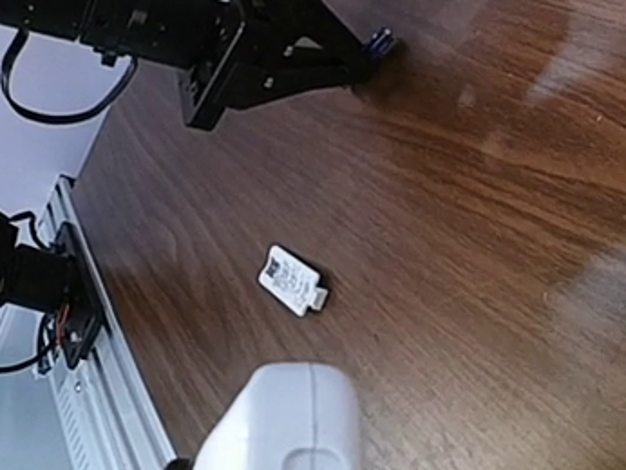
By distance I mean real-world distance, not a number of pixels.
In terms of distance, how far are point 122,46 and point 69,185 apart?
52.2 cm

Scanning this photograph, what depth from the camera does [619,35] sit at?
219 millimetres

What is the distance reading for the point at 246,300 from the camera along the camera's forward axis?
1.204ft

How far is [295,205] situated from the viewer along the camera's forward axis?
356 millimetres

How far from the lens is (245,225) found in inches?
15.34

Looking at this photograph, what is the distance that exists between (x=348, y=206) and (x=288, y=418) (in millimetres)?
255

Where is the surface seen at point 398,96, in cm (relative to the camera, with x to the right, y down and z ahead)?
(4.5, -7.1, 31.3)

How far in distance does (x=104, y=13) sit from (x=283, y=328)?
0.189 m

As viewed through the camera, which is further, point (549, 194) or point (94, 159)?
point (94, 159)

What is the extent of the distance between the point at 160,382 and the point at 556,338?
0.291 meters

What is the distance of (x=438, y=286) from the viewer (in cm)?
26.3

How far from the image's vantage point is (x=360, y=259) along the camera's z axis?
0.996 feet

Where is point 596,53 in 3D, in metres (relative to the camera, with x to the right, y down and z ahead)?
(0.118, -0.071, 0.227)

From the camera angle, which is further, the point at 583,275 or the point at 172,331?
the point at 172,331

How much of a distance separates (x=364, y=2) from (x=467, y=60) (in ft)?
0.340

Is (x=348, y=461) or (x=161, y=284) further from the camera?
(x=161, y=284)

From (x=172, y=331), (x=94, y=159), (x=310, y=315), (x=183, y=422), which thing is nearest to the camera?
(x=310, y=315)

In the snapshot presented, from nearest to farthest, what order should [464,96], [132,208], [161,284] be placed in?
[464,96] < [161,284] < [132,208]

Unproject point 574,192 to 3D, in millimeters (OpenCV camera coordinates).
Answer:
(101, -14, 223)

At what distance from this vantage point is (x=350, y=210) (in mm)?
320

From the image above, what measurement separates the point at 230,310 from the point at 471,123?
0.189 m

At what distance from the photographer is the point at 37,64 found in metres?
0.665

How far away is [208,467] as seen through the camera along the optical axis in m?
0.073
